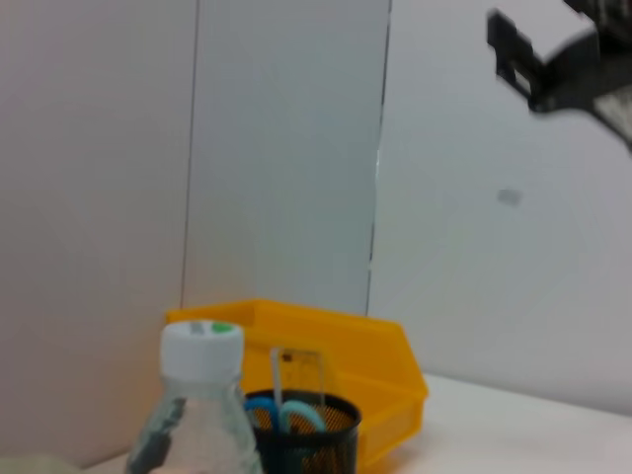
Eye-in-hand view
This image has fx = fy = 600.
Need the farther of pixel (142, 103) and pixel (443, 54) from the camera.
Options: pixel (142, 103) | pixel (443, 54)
pixel (443, 54)
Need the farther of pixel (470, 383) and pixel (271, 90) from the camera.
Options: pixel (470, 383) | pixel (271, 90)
pixel (470, 383)
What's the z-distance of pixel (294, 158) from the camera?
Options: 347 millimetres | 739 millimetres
739 millimetres
